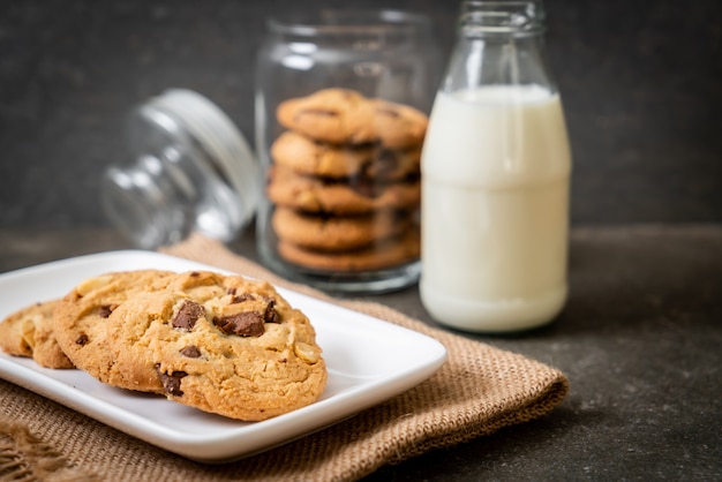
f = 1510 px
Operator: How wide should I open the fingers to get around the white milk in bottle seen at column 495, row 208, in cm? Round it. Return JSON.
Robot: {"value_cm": 6}
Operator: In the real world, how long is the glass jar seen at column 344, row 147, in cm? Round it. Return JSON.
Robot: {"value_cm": 13}
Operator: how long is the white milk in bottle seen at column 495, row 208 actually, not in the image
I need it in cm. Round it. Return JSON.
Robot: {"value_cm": 10}
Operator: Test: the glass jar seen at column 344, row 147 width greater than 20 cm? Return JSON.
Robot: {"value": false}
